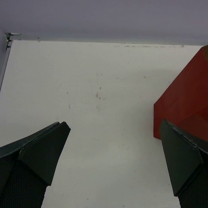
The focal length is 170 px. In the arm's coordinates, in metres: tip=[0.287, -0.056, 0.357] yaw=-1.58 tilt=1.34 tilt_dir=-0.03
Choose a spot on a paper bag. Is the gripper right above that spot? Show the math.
Paper bag: at (186, 108)
Going straight down, the gripper lands at: (100, 175)
Gap right in the image ≈ 0.168 m
Gap up in the image ≈ 0.113 m
Image right, in the arm's axes = (cos(yaw), sin(yaw)) = (cos(-1.58), sin(-1.58)) = (-0.009, -1.000)
Image up, in the arm's axes = (-sin(yaw), cos(yaw)) = (1.000, -0.009)
Move = gap right · image right + gap up · image up = 0.168 · (-0.009, -1.000) + 0.113 · (1.000, -0.009) = (0.111, -0.169) m
New position = tip + move = (0.287, -0.056) + (0.111, -0.169) = (0.398, -0.225) m
Distance to move = √(0.111² + (-0.169)²) = 0.202 m
Lined up (within 0.02 m)? 0.202 ≥ 0.02, so no
